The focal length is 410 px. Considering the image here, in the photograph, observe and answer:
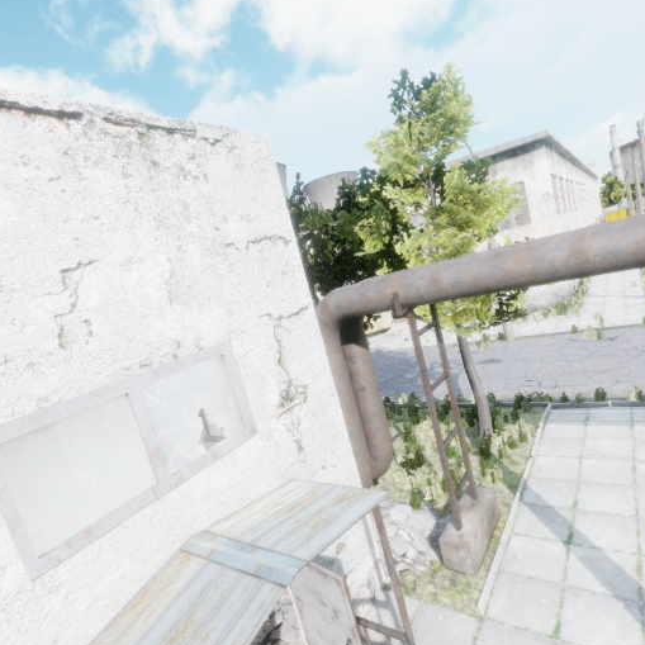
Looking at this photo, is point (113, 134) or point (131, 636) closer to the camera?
point (131, 636)

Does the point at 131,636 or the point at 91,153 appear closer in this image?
the point at 131,636

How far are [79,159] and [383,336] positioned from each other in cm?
2761

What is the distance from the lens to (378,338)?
30238mm

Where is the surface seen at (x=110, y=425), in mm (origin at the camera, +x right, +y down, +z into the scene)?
(-11184, 5482, 21590)

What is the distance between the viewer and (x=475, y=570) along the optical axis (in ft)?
22.5

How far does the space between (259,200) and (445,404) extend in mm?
10964

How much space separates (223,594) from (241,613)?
12.8 inches

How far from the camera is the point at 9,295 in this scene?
11.6 feet

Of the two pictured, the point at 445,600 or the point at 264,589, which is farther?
the point at 445,600

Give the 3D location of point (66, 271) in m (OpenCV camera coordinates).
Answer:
(-2.42, -0.47, 3.92)

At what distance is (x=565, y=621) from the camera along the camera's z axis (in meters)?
5.66

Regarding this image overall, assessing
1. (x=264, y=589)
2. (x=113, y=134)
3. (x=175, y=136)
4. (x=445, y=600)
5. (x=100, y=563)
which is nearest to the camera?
(x=264, y=589)

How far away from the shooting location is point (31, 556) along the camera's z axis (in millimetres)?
3401

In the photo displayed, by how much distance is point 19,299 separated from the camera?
11.8 feet

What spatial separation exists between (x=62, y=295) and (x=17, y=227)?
2.20 ft

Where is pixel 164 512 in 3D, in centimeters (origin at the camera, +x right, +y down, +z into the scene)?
(-168, 203, 429)

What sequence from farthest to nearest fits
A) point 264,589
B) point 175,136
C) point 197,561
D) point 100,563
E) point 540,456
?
point 540,456 > point 175,136 > point 197,561 > point 100,563 > point 264,589

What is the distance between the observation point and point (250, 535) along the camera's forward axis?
4.27 m

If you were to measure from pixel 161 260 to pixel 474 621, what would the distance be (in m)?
6.90

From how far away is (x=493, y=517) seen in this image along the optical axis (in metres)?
7.89

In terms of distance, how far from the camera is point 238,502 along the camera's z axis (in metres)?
5.05

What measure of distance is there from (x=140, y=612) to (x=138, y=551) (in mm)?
534
